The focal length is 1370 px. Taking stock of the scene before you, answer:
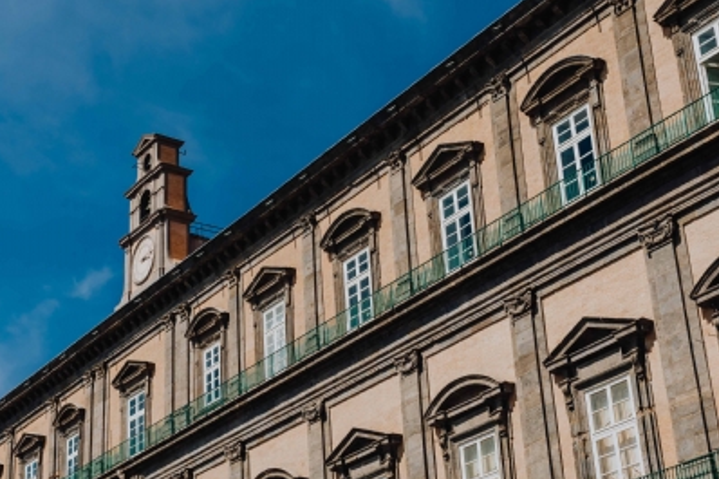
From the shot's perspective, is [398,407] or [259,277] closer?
[398,407]

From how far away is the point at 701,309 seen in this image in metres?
20.7

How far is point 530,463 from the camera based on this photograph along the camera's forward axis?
22.8 m

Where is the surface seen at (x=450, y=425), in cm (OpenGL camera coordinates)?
(165, -337, -2471)

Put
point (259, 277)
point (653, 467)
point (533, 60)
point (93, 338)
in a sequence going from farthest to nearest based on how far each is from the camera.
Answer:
1. point (93, 338)
2. point (259, 277)
3. point (533, 60)
4. point (653, 467)

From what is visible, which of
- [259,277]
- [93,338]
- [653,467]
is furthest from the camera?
[93,338]

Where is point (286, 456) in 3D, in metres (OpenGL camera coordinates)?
(-1.54, -4.57, -28.62)

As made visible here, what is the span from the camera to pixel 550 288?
23448 mm

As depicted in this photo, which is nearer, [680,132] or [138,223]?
[680,132]

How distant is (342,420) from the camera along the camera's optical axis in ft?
89.7

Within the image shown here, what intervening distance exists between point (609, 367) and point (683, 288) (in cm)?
180

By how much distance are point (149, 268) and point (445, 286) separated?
46.7ft

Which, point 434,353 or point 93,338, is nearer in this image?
point 434,353

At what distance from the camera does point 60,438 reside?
125 ft

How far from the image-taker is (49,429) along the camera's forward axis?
38.8 m

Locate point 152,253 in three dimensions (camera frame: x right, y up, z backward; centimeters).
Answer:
(-567, -40, -3743)

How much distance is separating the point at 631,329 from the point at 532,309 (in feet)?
8.11

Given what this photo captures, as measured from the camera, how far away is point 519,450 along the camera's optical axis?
23.2 meters

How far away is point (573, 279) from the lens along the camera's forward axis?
75.5ft

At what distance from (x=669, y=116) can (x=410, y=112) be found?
6694 mm

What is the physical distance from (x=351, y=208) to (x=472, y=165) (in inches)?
148

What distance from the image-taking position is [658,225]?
21.7 meters

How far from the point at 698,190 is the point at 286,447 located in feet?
37.1
